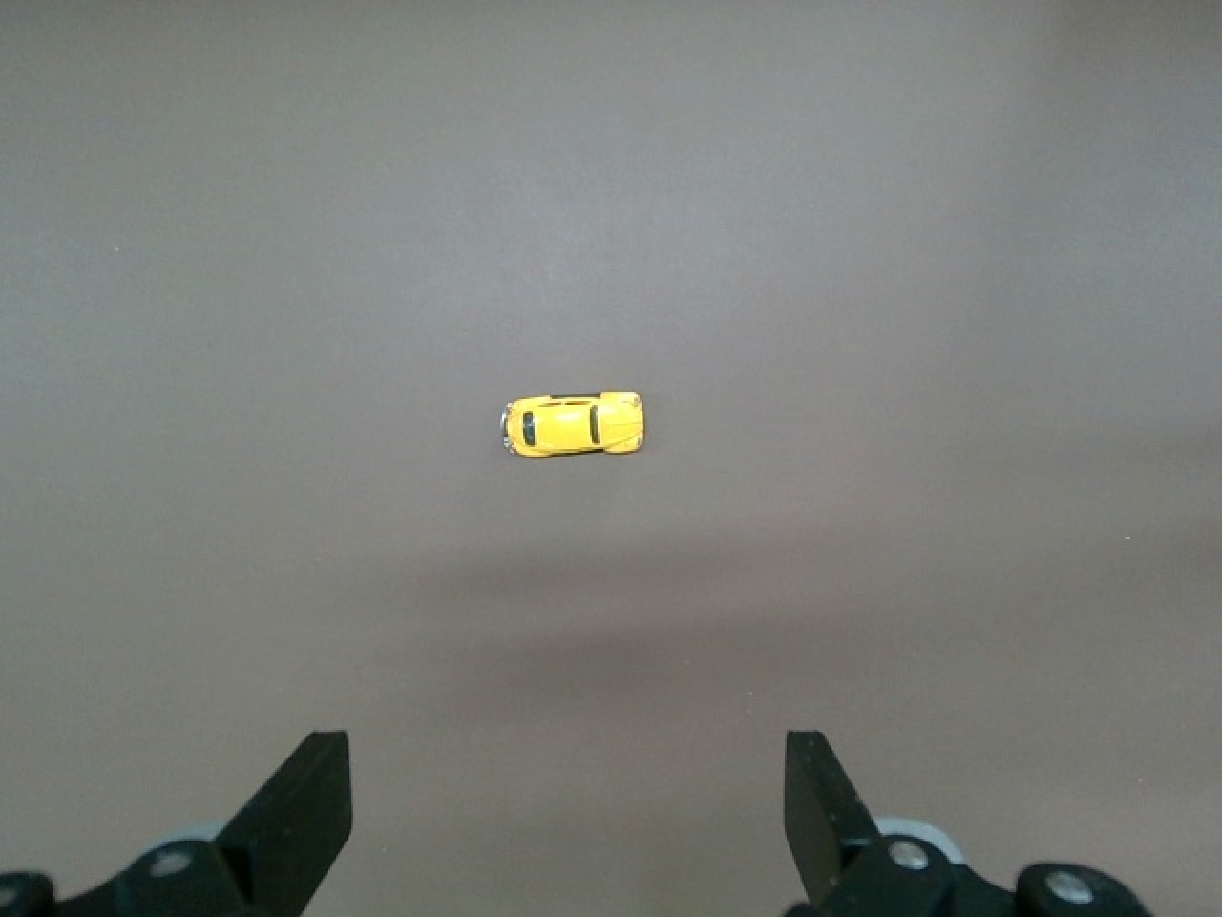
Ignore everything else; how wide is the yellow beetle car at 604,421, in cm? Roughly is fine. The span of the yellow beetle car at 604,421 from edge to edge is 5 centimeters.
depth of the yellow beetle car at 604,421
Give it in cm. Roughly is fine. Looking through the camera, the yellow beetle car at 604,421 is about 57 centimeters away.
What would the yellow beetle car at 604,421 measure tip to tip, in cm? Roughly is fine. The object referred to as the yellow beetle car at 604,421 is roughly 11 centimeters long.
